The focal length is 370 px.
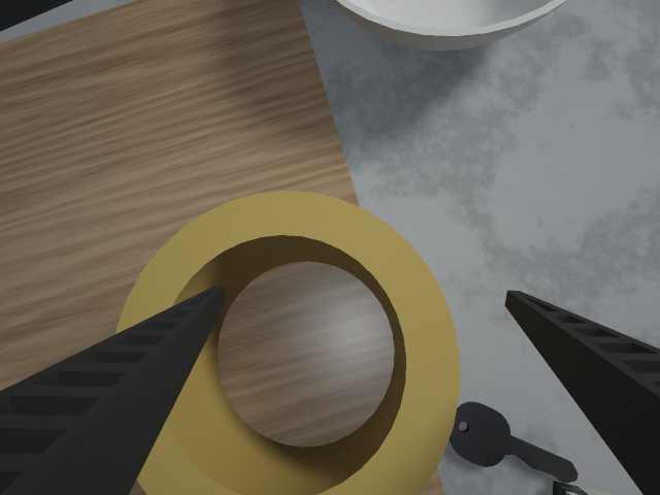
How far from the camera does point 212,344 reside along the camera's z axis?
0.512 ft

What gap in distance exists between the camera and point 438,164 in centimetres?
17.2

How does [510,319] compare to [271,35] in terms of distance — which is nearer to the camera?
[510,319]

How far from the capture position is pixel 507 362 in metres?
0.15

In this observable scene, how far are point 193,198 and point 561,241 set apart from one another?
6.59 inches

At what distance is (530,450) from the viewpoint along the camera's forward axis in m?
0.14

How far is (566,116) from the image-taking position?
171mm

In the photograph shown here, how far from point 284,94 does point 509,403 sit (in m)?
0.17

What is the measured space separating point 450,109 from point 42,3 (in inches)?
71.30

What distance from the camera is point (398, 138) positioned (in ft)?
0.58

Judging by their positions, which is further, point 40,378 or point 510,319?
point 510,319

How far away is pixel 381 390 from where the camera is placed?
15.1 cm

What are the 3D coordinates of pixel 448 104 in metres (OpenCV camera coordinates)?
(0.057, -0.069, 0.178)

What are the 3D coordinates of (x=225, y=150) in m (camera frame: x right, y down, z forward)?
(-0.051, -0.048, 0.182)

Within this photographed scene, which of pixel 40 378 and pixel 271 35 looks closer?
pixel 40 378

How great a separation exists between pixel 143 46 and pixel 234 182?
9.7 centimetres

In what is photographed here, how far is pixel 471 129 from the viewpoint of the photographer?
175 mm
